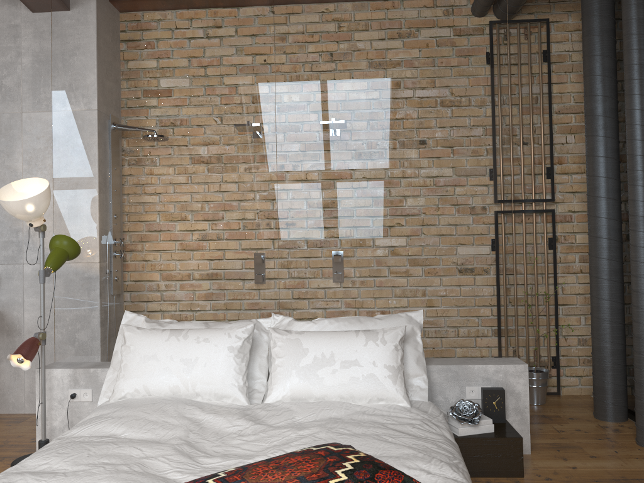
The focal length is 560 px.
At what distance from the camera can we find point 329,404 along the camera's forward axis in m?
2.63

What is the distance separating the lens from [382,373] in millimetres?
2729

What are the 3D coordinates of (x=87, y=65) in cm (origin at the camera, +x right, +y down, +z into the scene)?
(-146, -110, 349)

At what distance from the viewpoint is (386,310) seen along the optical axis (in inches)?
132

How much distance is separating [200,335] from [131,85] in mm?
1664

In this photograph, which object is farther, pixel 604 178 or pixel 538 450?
pixel 604 178

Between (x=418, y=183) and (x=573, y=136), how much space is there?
1.76 metres

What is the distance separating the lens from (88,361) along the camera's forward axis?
3445 mm

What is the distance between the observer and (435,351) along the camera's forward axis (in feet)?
10.9

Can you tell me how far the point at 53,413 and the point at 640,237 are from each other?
3520 mm

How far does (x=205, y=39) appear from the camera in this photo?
3.45 m

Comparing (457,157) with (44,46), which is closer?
(457,157)

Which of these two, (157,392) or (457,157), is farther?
(457,157)

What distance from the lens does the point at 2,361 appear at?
13.6ft

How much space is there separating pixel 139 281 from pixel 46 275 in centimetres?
53

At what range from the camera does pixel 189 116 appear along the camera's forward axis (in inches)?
135

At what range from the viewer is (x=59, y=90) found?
3.49 m

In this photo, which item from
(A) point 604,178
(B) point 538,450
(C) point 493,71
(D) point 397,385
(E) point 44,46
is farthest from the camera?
(E) point 44,46

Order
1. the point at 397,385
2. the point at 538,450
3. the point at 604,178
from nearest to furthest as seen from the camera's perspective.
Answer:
the point at 397,385 < the point at 538,450 < the point at 604,178

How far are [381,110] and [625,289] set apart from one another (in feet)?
6.86

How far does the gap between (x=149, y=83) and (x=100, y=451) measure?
2.25 m

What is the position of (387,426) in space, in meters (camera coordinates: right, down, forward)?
(0.28, 0.78, 2.36)

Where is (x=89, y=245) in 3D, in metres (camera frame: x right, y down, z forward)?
(-1.44, 0.03, 3.46)
